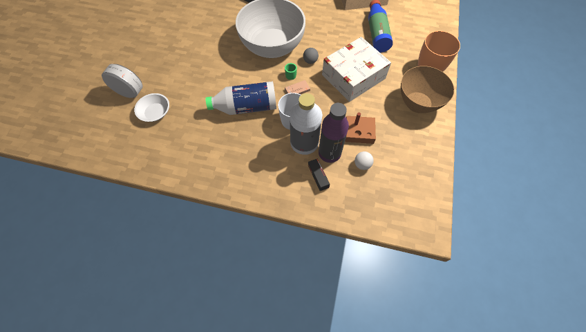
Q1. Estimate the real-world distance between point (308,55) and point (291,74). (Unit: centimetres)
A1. 6.7

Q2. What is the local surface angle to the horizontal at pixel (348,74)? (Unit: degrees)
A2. 0

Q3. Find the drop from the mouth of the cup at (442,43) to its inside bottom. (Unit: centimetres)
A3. 8.5

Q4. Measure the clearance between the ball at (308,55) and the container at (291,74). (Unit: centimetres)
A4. 3.6

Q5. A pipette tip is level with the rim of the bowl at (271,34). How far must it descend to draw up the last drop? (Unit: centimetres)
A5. 7.0

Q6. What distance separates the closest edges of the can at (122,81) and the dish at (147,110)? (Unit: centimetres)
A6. 1.2

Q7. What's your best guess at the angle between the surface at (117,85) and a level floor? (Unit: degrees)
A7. 90

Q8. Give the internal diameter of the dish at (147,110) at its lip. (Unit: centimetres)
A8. 7.4

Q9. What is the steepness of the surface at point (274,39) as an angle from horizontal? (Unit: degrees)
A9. 0

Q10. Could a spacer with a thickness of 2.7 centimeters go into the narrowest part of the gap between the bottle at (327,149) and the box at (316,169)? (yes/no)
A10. No

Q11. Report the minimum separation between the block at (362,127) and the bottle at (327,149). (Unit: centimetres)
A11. 1.9

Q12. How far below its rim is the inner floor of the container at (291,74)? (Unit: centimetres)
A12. 2.7

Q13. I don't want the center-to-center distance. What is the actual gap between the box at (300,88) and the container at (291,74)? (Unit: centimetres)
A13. 2.0

